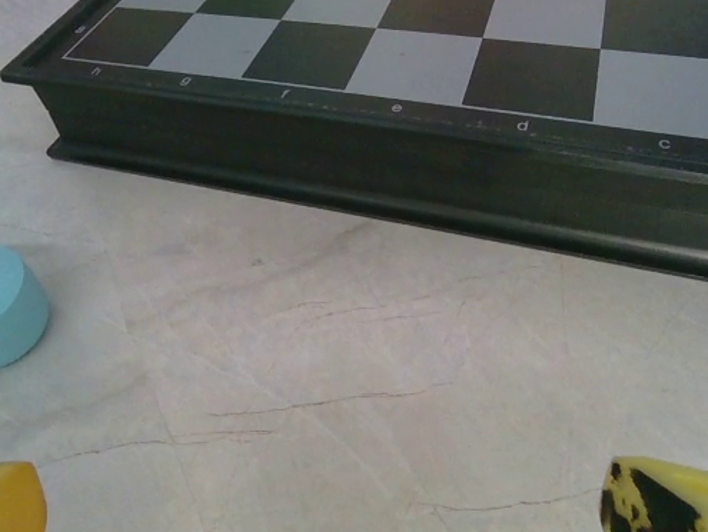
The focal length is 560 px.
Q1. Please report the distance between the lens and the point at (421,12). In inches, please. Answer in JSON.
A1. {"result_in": 8.8}

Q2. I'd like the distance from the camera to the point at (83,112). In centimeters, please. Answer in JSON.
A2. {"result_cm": 21.7}

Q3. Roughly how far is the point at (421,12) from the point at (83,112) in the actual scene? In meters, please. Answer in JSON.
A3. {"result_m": 0.139}

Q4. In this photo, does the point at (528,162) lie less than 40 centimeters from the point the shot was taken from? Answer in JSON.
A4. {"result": true}

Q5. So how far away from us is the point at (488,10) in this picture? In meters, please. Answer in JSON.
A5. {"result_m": 0.221}

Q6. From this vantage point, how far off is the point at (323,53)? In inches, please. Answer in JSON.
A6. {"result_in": 8.2}

